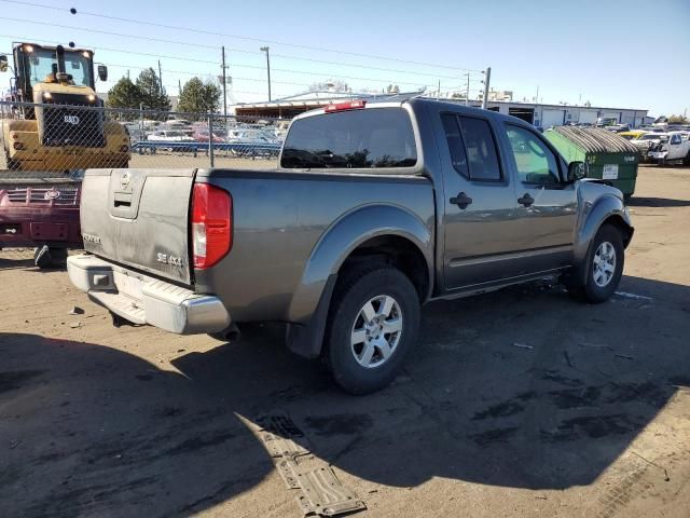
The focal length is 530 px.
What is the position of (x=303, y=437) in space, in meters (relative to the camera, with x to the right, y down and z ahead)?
(-0.25, 1.08, 3.21)

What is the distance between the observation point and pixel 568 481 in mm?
2863

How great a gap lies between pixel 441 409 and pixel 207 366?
72.5 inches

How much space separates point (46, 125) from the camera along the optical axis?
11.1 meters

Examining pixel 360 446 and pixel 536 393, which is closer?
pixel 360 446

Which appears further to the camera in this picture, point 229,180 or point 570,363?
point 570,363

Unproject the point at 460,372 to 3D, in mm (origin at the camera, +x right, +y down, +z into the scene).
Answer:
(914, 897, 4180)

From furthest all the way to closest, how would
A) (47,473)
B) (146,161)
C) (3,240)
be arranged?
(146,161), (3,240), (47,473)

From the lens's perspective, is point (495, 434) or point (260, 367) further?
point (260, 367)

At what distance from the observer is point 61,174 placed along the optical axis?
10961 mm

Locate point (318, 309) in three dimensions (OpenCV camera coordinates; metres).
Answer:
(-0.17, 0.32, 3.37)

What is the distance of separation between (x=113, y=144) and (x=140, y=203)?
943 cm

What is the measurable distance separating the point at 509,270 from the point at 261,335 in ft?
7.73

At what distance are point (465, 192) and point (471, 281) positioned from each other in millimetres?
780

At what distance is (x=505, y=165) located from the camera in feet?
15.6

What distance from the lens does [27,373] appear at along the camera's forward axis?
3914 millimetres

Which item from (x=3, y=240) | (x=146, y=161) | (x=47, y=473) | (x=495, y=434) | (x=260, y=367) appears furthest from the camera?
(x=146, y=161)

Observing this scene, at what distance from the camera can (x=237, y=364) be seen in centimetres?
423

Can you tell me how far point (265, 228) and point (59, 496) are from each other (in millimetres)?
1700

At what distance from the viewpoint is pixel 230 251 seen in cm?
294

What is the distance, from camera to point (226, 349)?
4508 millimetres

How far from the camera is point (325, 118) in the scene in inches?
189

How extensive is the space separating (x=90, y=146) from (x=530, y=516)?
1160 cm
